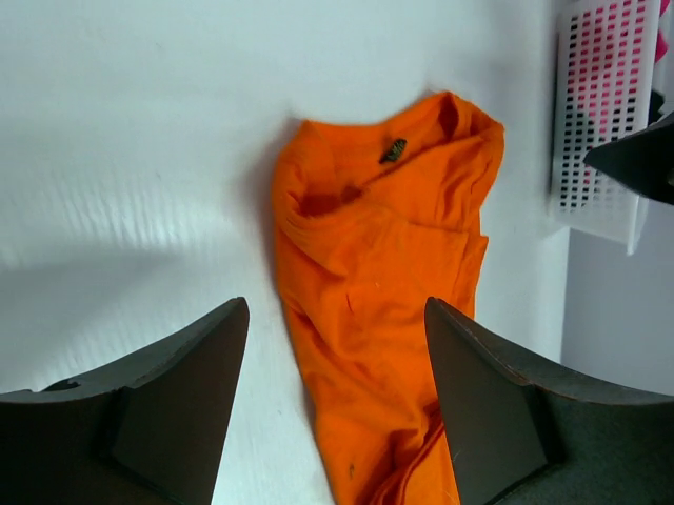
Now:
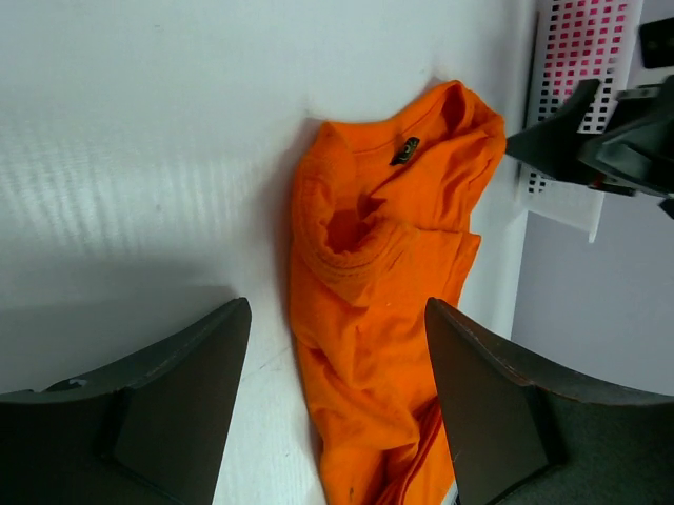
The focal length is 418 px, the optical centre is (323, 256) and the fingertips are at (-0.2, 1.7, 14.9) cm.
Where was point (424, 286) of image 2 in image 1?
[428, 281]
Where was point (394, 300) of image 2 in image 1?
[389, 286]
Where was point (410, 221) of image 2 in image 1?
[404, 216]
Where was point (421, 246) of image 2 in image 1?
[420, 241]
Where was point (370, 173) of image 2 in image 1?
[355, 168]
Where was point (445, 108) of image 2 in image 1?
[441, 117]
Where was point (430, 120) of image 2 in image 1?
[424, 127]
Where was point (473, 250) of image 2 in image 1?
[481, 251]
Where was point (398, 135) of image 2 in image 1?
[387, 137]
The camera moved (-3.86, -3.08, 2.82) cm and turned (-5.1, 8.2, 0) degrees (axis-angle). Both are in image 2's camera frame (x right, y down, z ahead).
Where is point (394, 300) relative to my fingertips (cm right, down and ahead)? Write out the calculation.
Match in image 1: (389, 286)
Lens distortion: small
Corrected for the turn = (389, 286) rotated by (5.1, -8.2, 0) degrees = (329, 249)
Parallax in x = 329 − 394 = -65 px
Pixels from centre = 329 − 323 = 6 px
Depth = (focal length × move right − pixels from centre × move ahead) ÷ parallax = (418 × (-3.86) − 6 × 2.82) ÷ (-65) = (-1613.48 − 16.92) ÷ (-65) = -1630.4 ÷ (-65) = 25.1 cm
Right of the camera = (x − centre x) × depth ÷ focal length = (394 − 323) × 25.1 ÷ 418 = 4.3 cm
Down from the camera = (y − centre y) × depth ÷ focal length = (300 − 256) × 25.1 ÷ 418 = 2.6 cm
From the fingertips = (right, down, depth) − fingertips = (4.3, 2.6, 25.1) − (-0.2, 1.7, 14.9) = (4.5, 0.9, 10.2) cm
Between the fingers? no
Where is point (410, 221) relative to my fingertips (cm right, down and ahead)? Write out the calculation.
Match in image 1: (404, 216)
Lens distortion: small
Corrected for the turn = (404, 216) rotated by (5.1, -8.2, 0) degrees = (344, 179)
Parallax in x = 344 − 410 = -66 px
Pixels from centre = 344 − 323 = 21 px
Depth = (focal length × move right − pixels from centre × move ahead) ÷ parallax = (418 × (-3.86) − 21 × 2.82) ÷ (-66) = (-1613.48 − 59.22) ÷ (-66) = -1672.7 ÷ (-66) = 25.3 cm
Right of the camera = (x − centre x) × depth ÷ focal length = (410 − 323) × 25.3 ÷ 418 = 5.3 cm
Down from the camera = (y − centre y) × depth ÷ focal length = (221 − 256) × 25.3 ÷ 418 = -2.1 cm
From the fingertips = (right, down, depth) − fingertips = (5.3, -2.1, 25.3) − (-0.2, 1.7, 14.9) = (5.5, -3.8, 10.4) cm
Between the fingers? no
